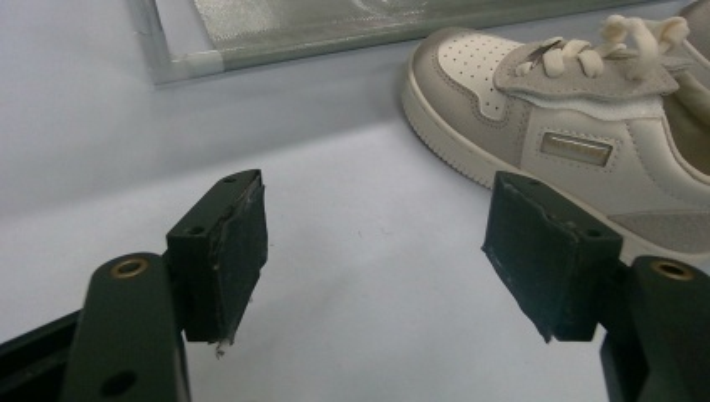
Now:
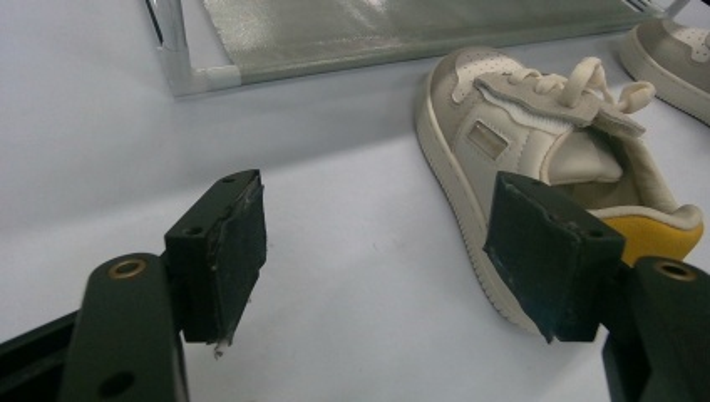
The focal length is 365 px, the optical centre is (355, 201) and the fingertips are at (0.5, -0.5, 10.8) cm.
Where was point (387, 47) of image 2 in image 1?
[380, 28]
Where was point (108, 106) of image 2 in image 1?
[86, 95]
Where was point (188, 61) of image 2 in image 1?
[166, 46]
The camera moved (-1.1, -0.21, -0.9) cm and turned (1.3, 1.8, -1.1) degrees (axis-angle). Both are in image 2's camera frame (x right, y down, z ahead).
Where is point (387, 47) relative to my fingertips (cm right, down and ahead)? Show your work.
In image 1: (380, 28)
Lens distortion: small
Without the rotation = (380, 28) rotated by (-1.3, -1.8, 1.1) degrees = (371, 39)
Disparity in x = 371 − 387 = -16 px
Pixels from centre = 371 − 355 = 16 px
Depth = (focal length × move right − pixels from centre × move ahead) ÷ disparity = (365 × (-1.1) − 16 × (-0.9)) ÷ (-16) = (-401.5 − (-14.4)) ÷ (-16) = -387.1 ÷ (-16) = 24.2 cm
Right of the camera = (x − centre x) × depth ÷ focal length = (387 − 355) × 24.2 ÷ 365 = 2.1 cm
Down from the camera = (y − centre y) × depth ÷ focal length = (47 − 201) × 24.2 ÷ 365 = -10.2 cm
Offset = (right, down, depth) − fingertips = (2.1, -10.2, 24.2) − (0.5, -0.5, 10.8) = (1.6, -9.7, 13.4) cm
Between the fingers? no
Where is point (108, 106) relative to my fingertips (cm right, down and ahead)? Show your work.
In image 1: (86, 95)
Lens distortion: small
Without the rotation = (86, 95) rotated by (-1.3, -1.8, 1.1) degrees = (72, 96)
Disparity in x = 72 − 108 = -36 px
Pixels from centre = 72 − 355 = -283 px
Depth = (focal length × move right − pixels from centre × move ahead) ÷ disparity = (365 × (-1.1) − (-283) × (-0.9)) ÷ (-36) = (-401.5 − 254.7) ÷ (-36) = -656.2 ÷ (-36) = 18.2 cm
Right of the camera ≈ -12.5 cm
Down from the camera ≈ -4.8 cm
Offset = (right, down, depth) − fingertips = (-12.5, -4.8, 18.2) − (0.5, -0.5, 10.8) = (-13.0, -4.3, 7.4) cm
Between the fingers? no
